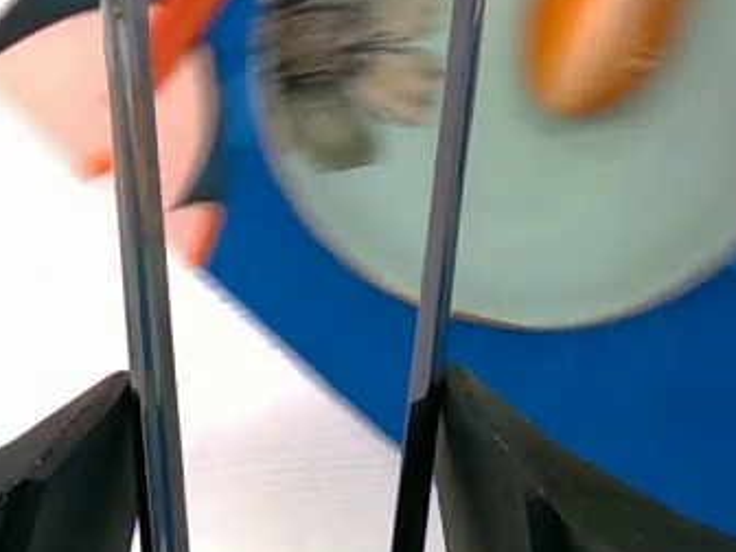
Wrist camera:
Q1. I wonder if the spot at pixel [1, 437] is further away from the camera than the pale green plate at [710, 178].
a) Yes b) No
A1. a

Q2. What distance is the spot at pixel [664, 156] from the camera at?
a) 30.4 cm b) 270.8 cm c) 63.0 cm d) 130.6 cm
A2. a

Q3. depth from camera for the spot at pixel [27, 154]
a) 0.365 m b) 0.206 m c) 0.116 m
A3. a

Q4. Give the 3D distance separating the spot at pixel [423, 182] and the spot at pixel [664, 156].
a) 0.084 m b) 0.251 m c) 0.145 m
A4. a

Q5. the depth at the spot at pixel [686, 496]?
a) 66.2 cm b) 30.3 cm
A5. b

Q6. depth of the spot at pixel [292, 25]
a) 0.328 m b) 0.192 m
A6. a

